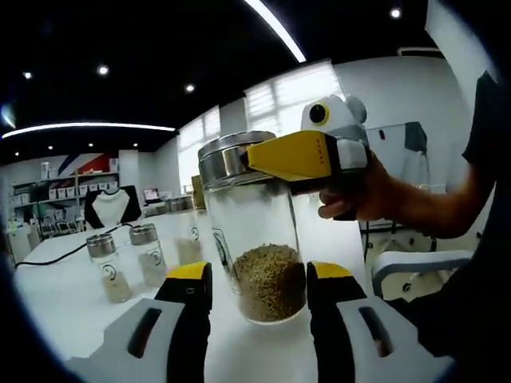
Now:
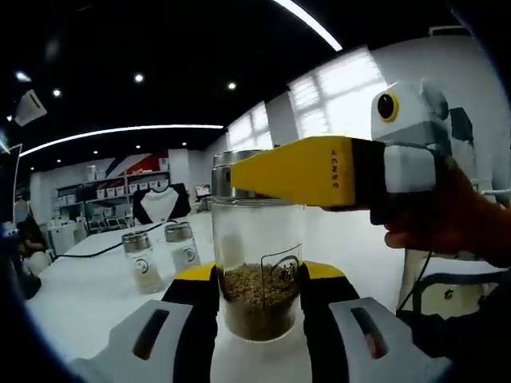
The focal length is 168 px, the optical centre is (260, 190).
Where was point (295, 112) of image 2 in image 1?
[249, 118]
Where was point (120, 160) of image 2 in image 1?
[73, 159]
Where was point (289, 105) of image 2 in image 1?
[243, 111]
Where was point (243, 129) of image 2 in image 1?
[194, 133]
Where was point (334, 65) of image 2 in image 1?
[293, 75]
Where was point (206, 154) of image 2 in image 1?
[156, 156]
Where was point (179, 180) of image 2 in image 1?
[129, 183]
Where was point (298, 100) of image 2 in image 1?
[253, 106]
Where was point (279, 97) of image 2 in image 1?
[234, 103]
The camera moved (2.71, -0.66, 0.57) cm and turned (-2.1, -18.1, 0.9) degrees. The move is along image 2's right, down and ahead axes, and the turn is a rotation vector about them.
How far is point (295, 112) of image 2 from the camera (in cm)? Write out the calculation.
Match in image 1: (249, 118)
Lens distortion: too large to triangulate
Depth ≈ 267.5 cm
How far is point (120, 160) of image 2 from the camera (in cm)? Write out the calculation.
Match in image 1: (73, 159)
Lens distortion: too large to triangulate
Depth ≈ 371.1 cm
